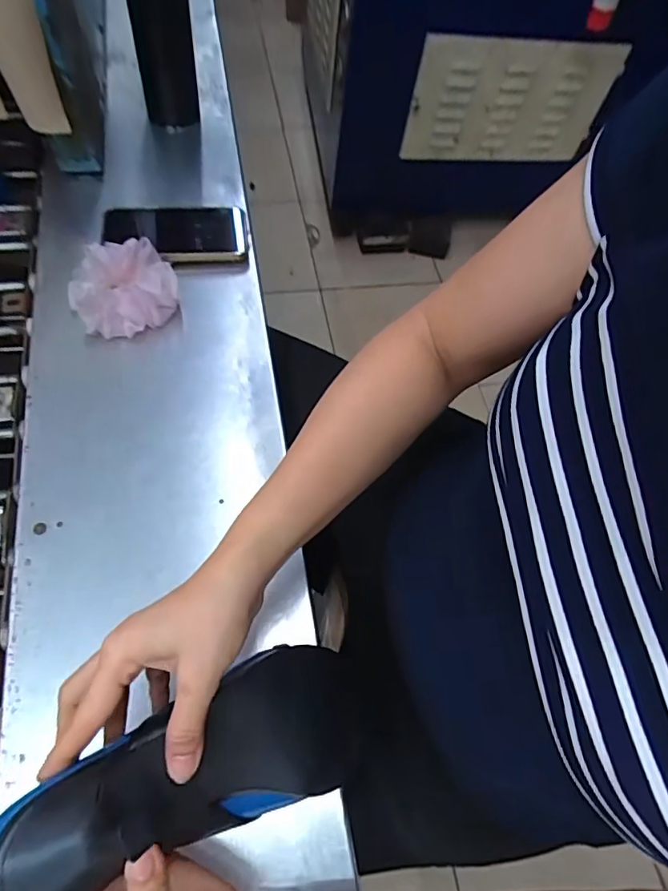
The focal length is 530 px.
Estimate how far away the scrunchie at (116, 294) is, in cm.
56.5
